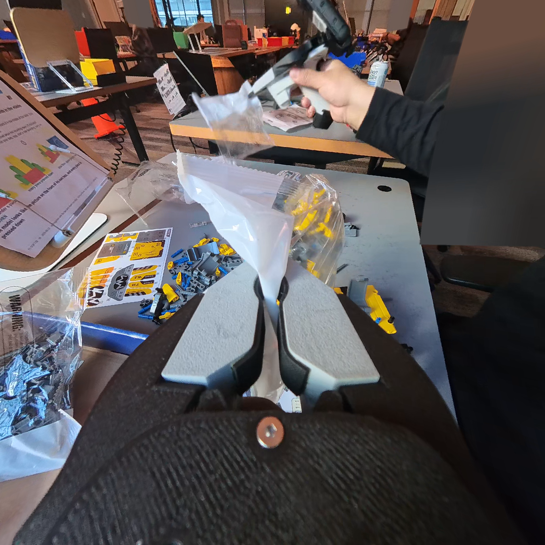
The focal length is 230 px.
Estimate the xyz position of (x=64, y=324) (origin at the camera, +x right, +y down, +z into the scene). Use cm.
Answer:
(-22.1, 5.6, 24.3)

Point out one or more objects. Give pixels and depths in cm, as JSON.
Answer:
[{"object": "table", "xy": [383, 236], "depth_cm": 45.4}]

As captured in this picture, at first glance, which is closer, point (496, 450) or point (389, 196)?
point (496, 450)

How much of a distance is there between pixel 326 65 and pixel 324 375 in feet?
1.71

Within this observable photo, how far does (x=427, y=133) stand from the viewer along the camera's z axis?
0.37 m

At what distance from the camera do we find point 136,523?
38 millimetres

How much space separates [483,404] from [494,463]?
0.154 feet

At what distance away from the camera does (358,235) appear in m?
0.46

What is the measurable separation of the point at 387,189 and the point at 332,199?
0.54m

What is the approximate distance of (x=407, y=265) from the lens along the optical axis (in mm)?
394

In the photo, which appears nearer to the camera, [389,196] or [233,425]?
[233,425]

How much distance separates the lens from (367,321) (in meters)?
0.08

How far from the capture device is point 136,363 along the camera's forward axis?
0.224ft

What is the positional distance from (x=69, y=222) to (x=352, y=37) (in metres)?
0.54

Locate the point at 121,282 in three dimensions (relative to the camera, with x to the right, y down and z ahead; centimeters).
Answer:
(-24.4, 1.6, 37.0)

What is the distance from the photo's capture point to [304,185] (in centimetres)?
13.9

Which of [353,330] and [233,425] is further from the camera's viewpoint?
[353,330]

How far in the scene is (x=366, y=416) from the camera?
0.06 m
